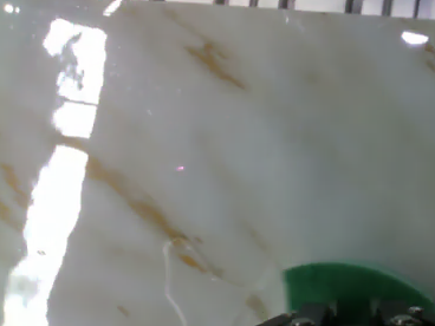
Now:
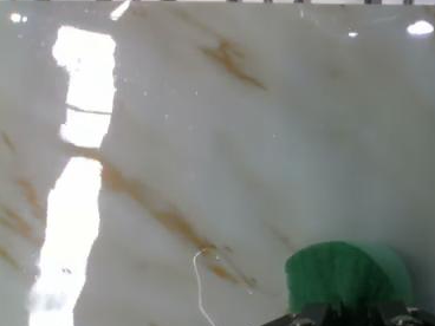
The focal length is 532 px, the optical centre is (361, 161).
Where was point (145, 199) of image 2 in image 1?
[124, 189]
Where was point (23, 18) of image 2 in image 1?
[15, 10]
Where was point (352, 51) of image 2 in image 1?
[331, 58]
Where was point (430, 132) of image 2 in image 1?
[401, 139]
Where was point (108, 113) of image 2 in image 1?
[94, 105]
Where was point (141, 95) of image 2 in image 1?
[126, 89]
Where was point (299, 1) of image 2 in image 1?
[283, 7]
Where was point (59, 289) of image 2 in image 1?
[34, 272]
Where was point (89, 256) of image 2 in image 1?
[67, 241]
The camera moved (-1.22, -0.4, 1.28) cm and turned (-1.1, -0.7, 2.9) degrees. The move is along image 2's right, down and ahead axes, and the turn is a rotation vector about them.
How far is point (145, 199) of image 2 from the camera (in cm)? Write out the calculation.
Match in image 1: (124, 189)
Lens distortion: small
With the camera's turn undone = (124, 189) rotated by (1.1, 0.7, -2.9) degrees = (133, 190)
Shift in x = 133 - 145 = -12 px
Pixels from centre = 133 - 361 = -228 px
Depth = (focal length * move right - pixels from centre * move ahead) / shift = (532 * (-1.22) - (-228) * 1.28) / (-12) = (-649.04 - (-291.84)) / (-12) = -357.2 / (-12) = 29.8 cm
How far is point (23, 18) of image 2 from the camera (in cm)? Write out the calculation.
Match in image 1: (15, 10)
Lens distortion: small
With the camera's turn undone = (15, 10) rotated by (1.1, 0.7, -2.9) degrees = (15, 18)
Shift in x = 15 - 23 = -8 px, too small to triangulate
Estimated depth: about 31.9 cm
